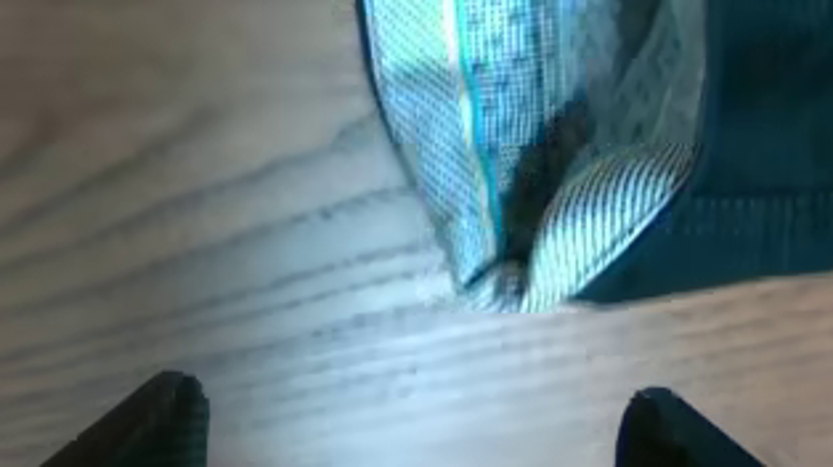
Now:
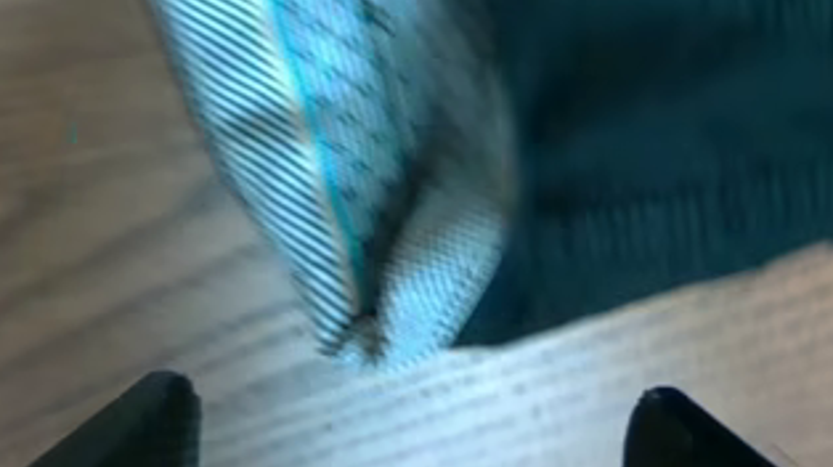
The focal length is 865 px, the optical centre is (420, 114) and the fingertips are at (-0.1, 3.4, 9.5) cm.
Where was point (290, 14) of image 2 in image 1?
out of view
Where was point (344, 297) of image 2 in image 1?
[482, 242]
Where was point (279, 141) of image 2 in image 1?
[438, 96]
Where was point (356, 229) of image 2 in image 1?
[496, 183]
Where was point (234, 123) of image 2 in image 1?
[399, 73]
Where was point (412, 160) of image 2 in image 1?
[547, 129]
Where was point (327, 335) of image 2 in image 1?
[463, 275]
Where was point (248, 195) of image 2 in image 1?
[402, 140]
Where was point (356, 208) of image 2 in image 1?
[497, 165]
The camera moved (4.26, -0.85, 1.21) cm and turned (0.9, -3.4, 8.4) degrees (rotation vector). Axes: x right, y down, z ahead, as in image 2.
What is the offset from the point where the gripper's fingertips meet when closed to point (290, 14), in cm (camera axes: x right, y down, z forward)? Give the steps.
Match in image 1: out of view, so can't triangulate
Depth ≈ 16.2 cm
Right of the camera = (x − centre x) × depth ÷ focal length = (290 − 420) × 16.2 ÷ 865 = -2.4 cm
Down from the camera = (y − centre y) × depth ÷ focal length = (14 − 114) × 16.2 ÷ 865 = -1.9 cm
From the fingertips = (right, down, depth) − fingertips = (-2.4, -1.9, 16.2) − (-0.1, 3.4, 9.5) = (-2.3, -5.3, 6.7) cm
Between the fingers? no
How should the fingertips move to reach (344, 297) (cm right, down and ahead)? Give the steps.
Match in image 1: (482, 242)
Lens distortion: small
Without the rotation = (482, 242) rotated by (-0.9, 3.4, -8.4) degrees = (553, 242)
Disparity in x = 553 − 344 = 209 px
Pixels from centre = 553 − 420 = 133 px
Depth = (focal length × move right − pixels from centre × move ahead) ÷ disparity = (865 × 4.26 − 133 × 1.21) ÷ 209 = (3684.9 − 160.93) ÷ 209 = 3523.97 ÷ 209 = 16.9 cm
Right of the camera = (x − centre x) × depth ÷ focal length = (344 − 420) × 16.9 ÷ 865 = -1.5 cm
Down from the camera = (y − centre y) × depth ÷ focal length = (297 − 114) × 16.9 ÷ 865 = 3.6 cm
From the fingertips = (right, down, depth) − fingertips = (-1.5, 3.6, 16.9) − (-0.1, 3.4, 9.5) = (-1.4, 0.2, 7.4) cm
Between the fingers? no
